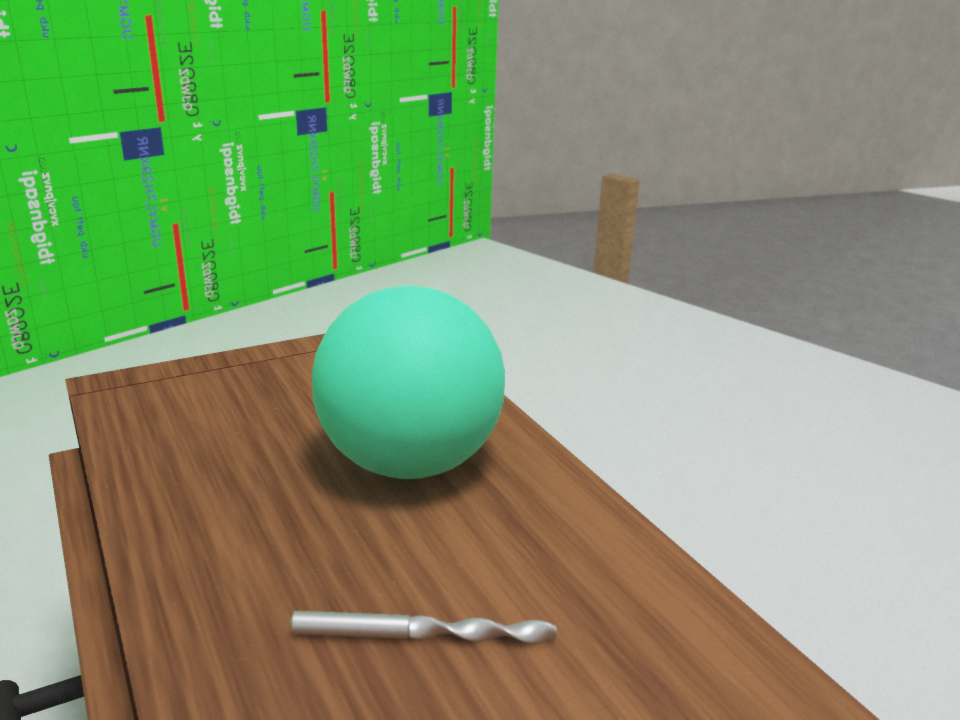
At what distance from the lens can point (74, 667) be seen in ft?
1.417

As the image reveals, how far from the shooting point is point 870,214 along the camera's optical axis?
3.760m

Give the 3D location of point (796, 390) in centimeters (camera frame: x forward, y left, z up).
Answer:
(73.5, -27.4, -2.6)

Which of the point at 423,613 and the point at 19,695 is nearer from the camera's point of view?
the point at 423,613

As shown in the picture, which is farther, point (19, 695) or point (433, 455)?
point (19, 695)

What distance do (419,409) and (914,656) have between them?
0.349 m

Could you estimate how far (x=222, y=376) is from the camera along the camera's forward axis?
1.203 feet

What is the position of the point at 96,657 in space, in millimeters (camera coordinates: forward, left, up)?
(246, 111, -86)

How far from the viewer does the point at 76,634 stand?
10.03 inches

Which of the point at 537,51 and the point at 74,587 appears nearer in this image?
the point at 74,587

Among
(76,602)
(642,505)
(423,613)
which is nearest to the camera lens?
(423,613)

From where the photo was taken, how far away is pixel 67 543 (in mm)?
292

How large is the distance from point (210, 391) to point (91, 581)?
0.326 ft

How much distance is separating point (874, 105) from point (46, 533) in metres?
4.190

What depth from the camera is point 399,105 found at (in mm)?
927

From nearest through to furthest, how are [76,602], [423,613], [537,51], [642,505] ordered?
[423,613], [76,602], [642,505], [537,51]

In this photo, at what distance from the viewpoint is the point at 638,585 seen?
0.253m

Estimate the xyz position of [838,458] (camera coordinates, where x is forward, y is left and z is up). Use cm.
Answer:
(63.6, -26.9, -7.4)

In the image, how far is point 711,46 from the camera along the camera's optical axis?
11.583 ft

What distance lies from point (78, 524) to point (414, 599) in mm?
136

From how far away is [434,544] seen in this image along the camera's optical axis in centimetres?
26.8

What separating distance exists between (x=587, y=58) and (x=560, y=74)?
12.7 centimetres
